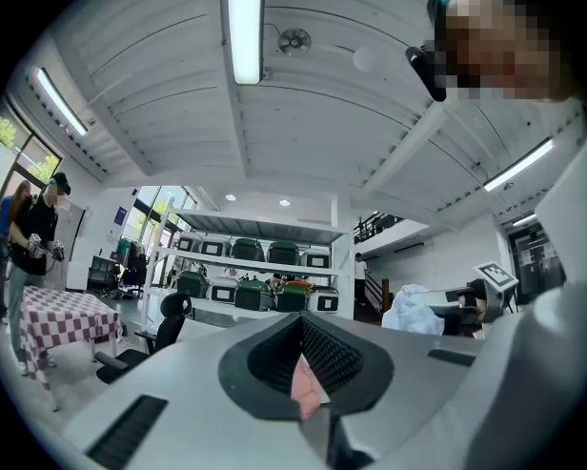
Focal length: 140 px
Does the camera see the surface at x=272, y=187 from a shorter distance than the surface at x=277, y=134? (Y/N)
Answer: N.
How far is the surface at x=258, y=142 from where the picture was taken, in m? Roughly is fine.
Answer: 1.8 m.
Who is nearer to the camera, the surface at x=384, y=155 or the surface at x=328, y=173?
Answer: The surface at x=384, y=155.
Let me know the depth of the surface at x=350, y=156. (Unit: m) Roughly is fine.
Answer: 1.9 m.
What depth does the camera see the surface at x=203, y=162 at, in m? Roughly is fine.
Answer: 2.1 m.
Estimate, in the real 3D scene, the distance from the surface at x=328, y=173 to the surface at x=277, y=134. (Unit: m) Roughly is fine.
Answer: 1.0 m.
